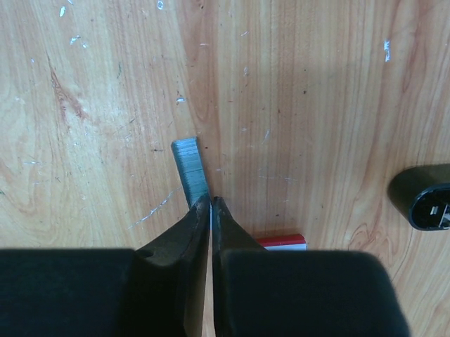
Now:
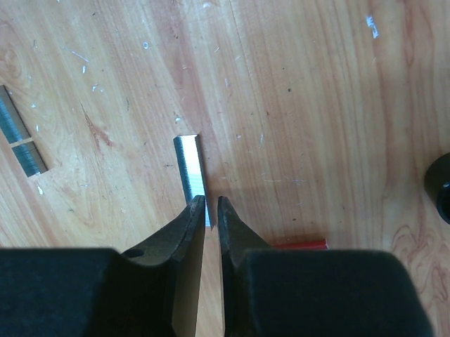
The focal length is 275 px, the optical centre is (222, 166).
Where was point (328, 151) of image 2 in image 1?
[323, 155]
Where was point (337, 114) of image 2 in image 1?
[339, 123]
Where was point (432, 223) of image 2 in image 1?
[383, 222]
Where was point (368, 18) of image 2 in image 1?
[386, 42]
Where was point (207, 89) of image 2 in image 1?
[223, 74]
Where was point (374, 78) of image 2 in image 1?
[376, 96]
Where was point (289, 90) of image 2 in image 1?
[304, 92]
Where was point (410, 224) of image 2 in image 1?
[368, 222]
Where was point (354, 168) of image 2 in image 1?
[340, 172]
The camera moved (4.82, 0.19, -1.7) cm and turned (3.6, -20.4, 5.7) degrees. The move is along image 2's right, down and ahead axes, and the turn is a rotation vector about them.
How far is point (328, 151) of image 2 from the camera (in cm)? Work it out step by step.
Match in image 1: (323, 155)
Lens distortion: small
Without the rotation = (323, 155) rotated by (-3.6, 20.4, -5.7) degrees = (456, 154)
Disparity in x = 456 - 328 = 128 px
Pixels from centre = 456 - 222 = 234 px
Depth = (focal length · move right - pixels from centre · move ahead) / disparity = (275 · 4.82 - 234 · (-1.7)) / 128 = (1325.5 - (-397.8)) / 128 = 1723.3 / 128 = 13.5 cm
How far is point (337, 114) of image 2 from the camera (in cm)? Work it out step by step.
Match in image 1: (339, 123)
Lens distortion: small
Without the rotation = (339, 123) rotated by (-3.6, 20.4, -5.7) degrees = (474, 112)
Disparity in x = 474 - 337 = 137 px
Pixels from centre = 474 - 222 = 252 px
Depth = (focal length · move right - pixels from centre · move ahead) / disparity = (275 · 4.82 - 252 · (-1.7)) / 137 = (1325.5 - (-428.4)) / 137 = 1753.9 / 137 = 12.8 cm
